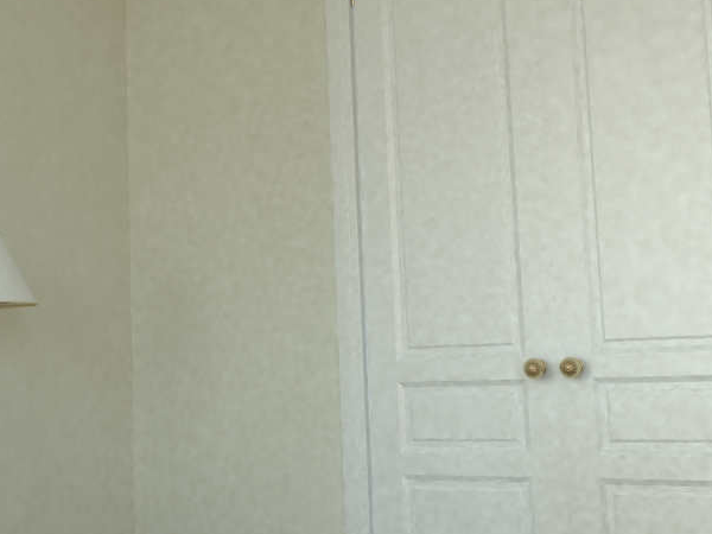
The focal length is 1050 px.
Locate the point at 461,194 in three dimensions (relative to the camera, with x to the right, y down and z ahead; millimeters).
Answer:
(371, -259, 3715)

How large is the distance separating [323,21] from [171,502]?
6.46ft

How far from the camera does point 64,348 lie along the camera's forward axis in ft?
13.0

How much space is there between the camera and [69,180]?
404cm

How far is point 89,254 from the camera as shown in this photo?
4.12 meters

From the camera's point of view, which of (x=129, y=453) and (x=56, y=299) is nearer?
(x=56, y=299)

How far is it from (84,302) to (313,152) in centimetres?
106

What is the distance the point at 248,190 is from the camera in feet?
13.4

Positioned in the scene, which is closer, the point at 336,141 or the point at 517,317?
the point at 517,317

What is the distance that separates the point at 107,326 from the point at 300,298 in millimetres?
815

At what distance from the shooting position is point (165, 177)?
14.0 feet

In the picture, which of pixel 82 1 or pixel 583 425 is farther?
pixel 82 1

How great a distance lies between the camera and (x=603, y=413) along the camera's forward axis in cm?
346

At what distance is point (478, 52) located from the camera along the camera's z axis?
12.2 ft

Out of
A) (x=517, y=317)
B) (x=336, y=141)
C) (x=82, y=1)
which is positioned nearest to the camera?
(x=517, y=317)

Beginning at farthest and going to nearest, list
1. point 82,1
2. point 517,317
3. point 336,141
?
point 82,1 → point 336,141 → point 517,317

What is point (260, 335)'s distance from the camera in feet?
13.3

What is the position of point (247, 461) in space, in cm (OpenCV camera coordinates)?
(-41, 74, 404)

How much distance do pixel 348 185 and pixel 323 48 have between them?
0.55m

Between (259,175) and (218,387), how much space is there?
84cm

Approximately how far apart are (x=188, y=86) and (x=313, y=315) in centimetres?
110

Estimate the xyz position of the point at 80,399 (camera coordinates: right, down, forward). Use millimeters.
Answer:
(-1048, 501, 4020)

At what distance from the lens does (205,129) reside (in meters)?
4.20
